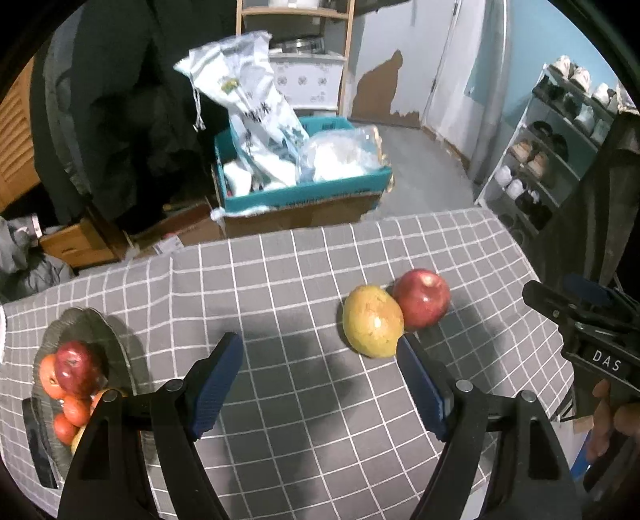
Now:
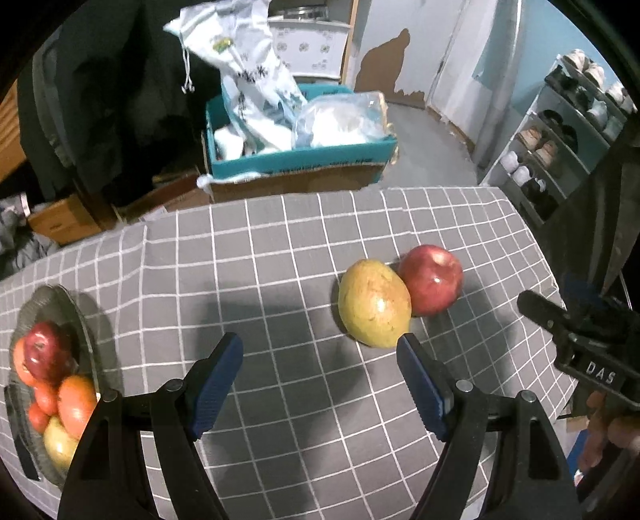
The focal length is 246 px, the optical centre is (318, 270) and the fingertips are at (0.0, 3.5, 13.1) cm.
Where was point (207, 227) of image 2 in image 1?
[227, 259]
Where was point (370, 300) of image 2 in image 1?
[368, 318]
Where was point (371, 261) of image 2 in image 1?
[368, 286]
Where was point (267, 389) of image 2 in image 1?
[282, 396]
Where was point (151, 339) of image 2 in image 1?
[182, 356]
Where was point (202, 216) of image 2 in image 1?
[222, 249]
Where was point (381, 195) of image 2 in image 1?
[377, 226]
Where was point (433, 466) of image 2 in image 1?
[431, 465]
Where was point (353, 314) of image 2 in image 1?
[354, 330]
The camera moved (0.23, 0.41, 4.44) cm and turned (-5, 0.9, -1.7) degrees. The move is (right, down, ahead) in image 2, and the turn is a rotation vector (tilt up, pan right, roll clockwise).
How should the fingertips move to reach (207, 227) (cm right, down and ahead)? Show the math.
Same point in image 1: (227, 259)
Lens distortion: too large to triangulate
Depth by eye: about 24.4 cm
Right of the camera: about -12.0 cm
Down from the camera: about -4.6 cm
Offset = (right, down, depth) - fingertips = (-12.0, -4.6, 24.4) - (0.0, 3.5, 13.1) = (-12.0, -8.1, 11.3) cm
Between the fingers? no
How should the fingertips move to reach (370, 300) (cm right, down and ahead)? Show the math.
Same point in image 1: (368, 318)
Lens distortion: small
Without the rotation = (368, 318) rotated by (5, -0.9, 1.7) degrees = (362, 297)
Shift in x = 362 - 370 = -8 px, too small to triangulate
Depth by eye: about 18.6 cm
Right of the camera = (x - centre x) * depth / focal length = (370 - 318) * 18.6 / 246 = 3.9 cm
Down from the camera = (y - centre y) * depth / focal length = (300 - 270) * 18.6 / 246 = 2.3 cm
Offset = (right, down, depth) - fingertips = (3.9, 2.3, 18.6) - (0.0, 3.5, 13.1) = (3.9, -1.2, 5.5) cm
Between the fingers? no
